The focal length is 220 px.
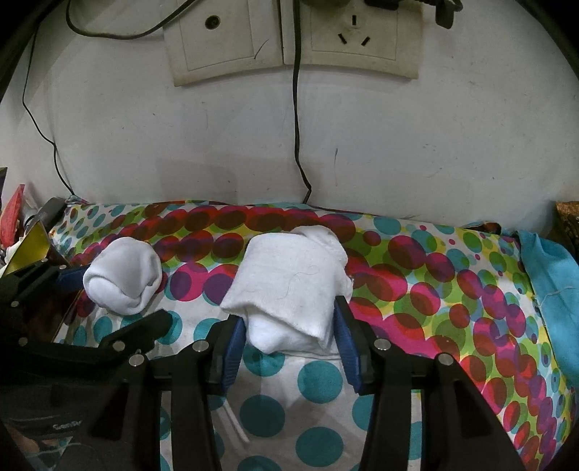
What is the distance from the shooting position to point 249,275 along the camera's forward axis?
102 millimetres

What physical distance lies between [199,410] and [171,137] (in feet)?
0.642

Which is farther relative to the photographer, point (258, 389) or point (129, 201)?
point (129, 201)

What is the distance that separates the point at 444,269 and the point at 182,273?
0.649 feet

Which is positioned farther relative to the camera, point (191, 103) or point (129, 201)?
point (129, 201)

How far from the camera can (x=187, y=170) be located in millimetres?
183

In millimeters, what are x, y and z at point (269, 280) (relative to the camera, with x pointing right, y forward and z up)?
(-9, 99, -15)

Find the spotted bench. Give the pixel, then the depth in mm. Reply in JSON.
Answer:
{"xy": [452, 290], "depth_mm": 126}

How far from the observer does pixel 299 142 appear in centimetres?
15.0

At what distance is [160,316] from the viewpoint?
0.116m

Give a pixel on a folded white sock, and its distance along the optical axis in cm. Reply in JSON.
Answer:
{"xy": [290, 290], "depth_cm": 9.6}

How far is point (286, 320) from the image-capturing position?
89 millimetres

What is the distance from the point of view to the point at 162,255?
16.6cm

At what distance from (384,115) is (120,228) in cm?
27.1

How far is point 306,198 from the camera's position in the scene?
0.188m

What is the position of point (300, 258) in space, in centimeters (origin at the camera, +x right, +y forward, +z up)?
(0.6, 10.6, -0.6)

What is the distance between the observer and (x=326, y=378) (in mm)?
103

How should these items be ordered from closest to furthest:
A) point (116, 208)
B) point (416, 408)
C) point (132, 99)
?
point (416, 408)
point (132, 99)
point (116, 208)

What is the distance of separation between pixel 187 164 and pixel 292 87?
117mm
